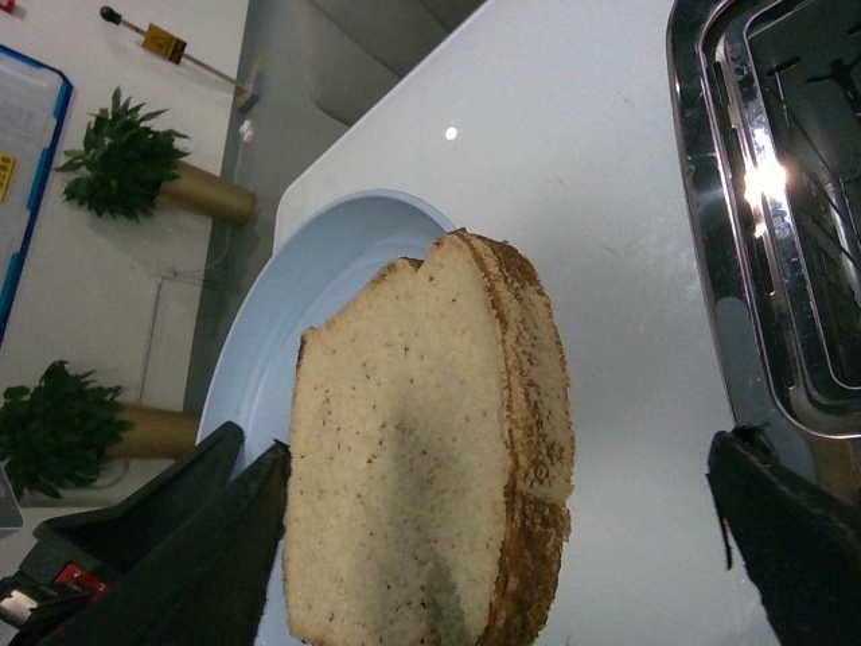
### sideways offset the bread @ (431, 444) vs gripper
Answer in millimetres.
Left by 8 mm

### In gripper-forward terms, how far away is the bread @ (431, 444) from the tips (millimetres)?
Around 11 mm

